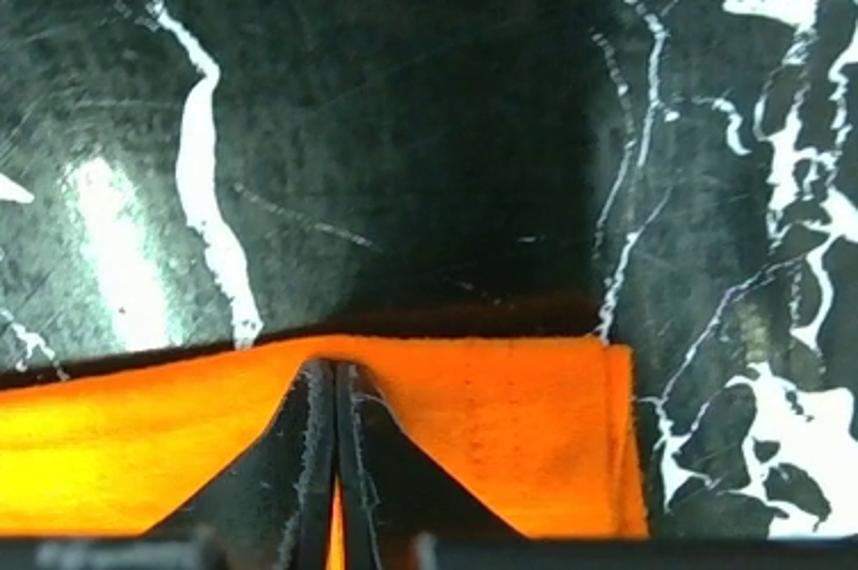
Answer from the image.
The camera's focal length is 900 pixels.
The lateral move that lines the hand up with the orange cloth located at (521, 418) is 1.2 in to the right.
